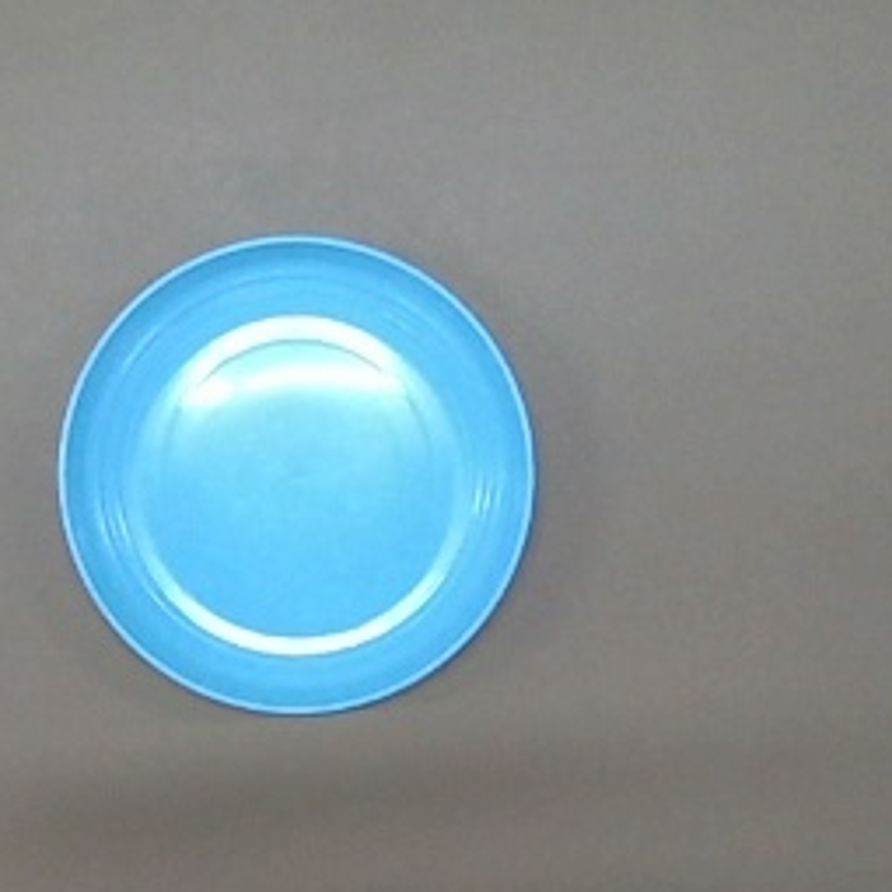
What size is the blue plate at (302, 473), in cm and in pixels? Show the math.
Physical size: about 19.8 cm
Opposite edges: (297, 239), (297, 711)
Apparent size = 711 - 239 = 472 px
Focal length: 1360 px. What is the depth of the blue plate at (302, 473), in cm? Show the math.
Distance from the camera = focal length * physical size / apparent size = 1360 * 19.8 / 472 = 57.1 cm
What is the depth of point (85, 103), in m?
0.571
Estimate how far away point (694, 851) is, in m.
0.604
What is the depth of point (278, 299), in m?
0.569
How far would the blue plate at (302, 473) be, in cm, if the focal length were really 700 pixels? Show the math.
Distance from the camera = focal length * physical size / apparent size = 700 * 19.8 / 472 = 29.4 cm
